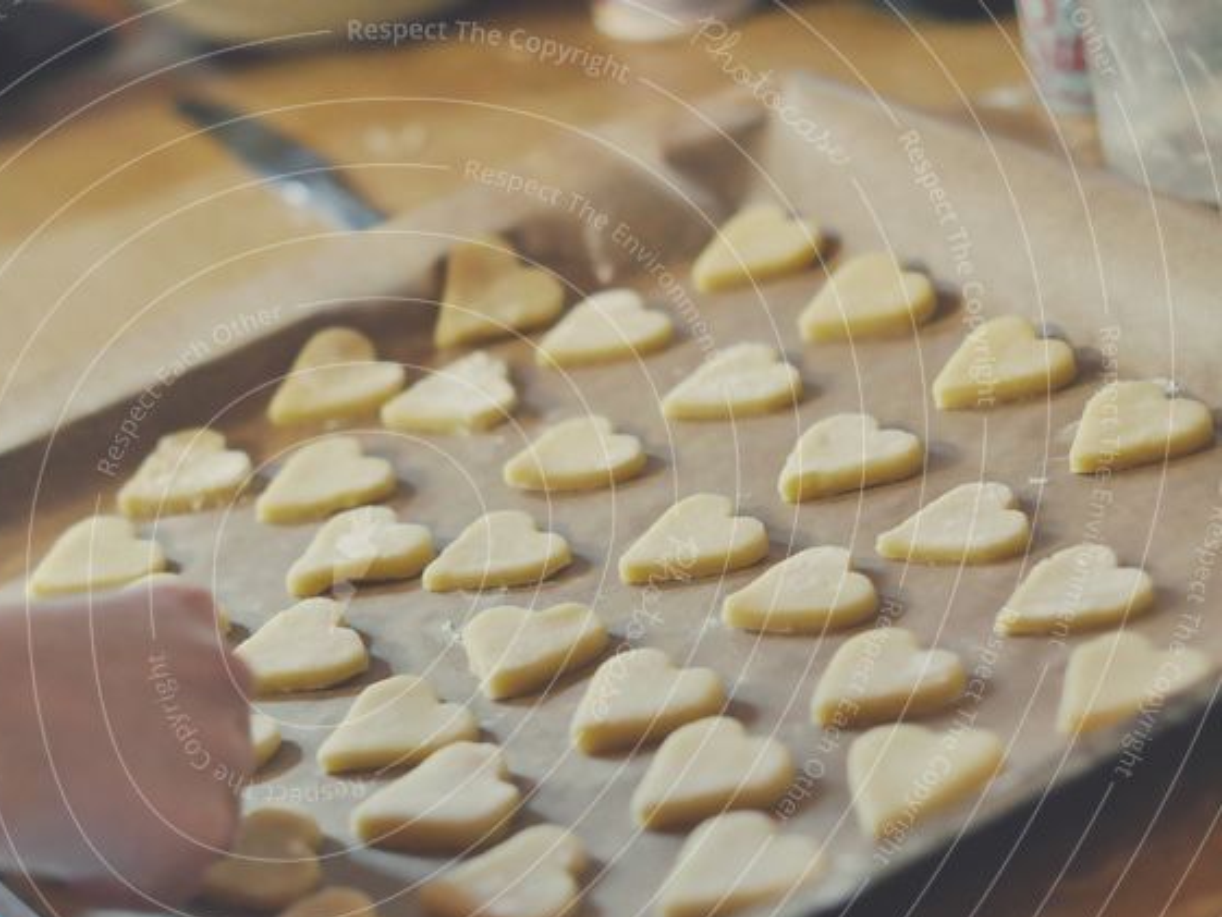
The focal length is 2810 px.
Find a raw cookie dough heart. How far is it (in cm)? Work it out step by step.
Location: (735, 870)
Edge pixels: (656, 905), (815, 839)
Size in the image = sqrt((815 - 656)^2 + (905 - 839)^2) = 172 px
Real size: about 4.5 cm
Depth = focal length * real size / size in the image = 2810 * 4.5 / 172 = 73.5 cm
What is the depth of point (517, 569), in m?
0.868
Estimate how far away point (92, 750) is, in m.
0.791
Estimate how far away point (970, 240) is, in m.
0.959
